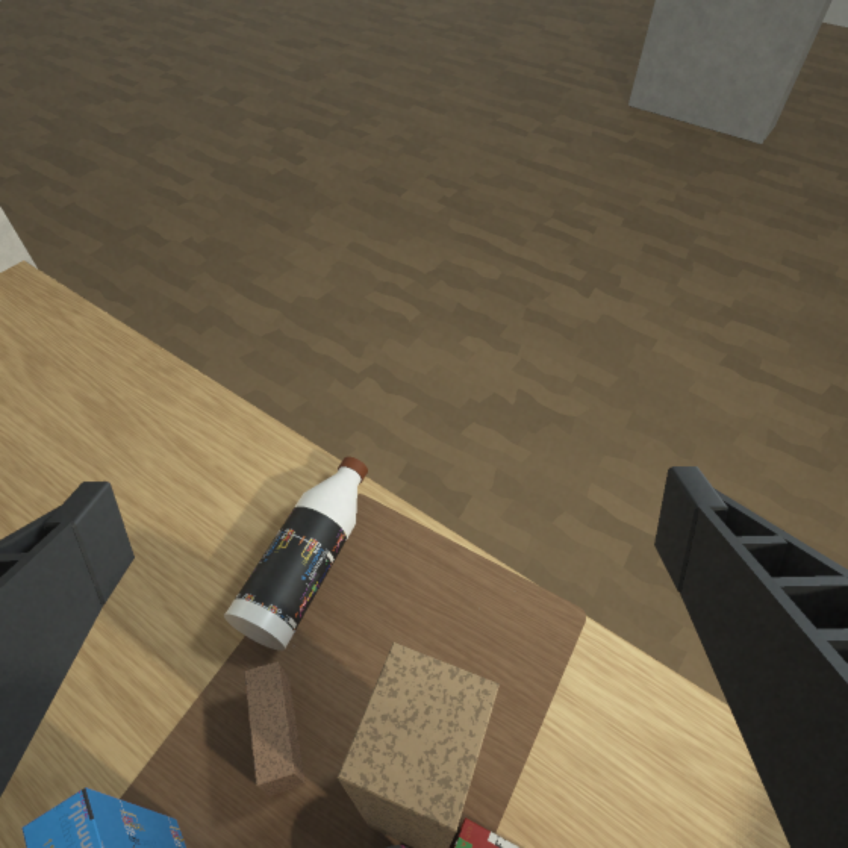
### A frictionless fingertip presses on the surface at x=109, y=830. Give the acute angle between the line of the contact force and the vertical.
90°

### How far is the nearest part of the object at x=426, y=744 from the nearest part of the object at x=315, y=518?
4.8 inches

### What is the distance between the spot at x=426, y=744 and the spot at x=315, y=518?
11.9 inches

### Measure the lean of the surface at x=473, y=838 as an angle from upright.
90°

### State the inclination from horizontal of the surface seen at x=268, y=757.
0°

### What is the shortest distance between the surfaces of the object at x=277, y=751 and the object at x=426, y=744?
2.4 inches

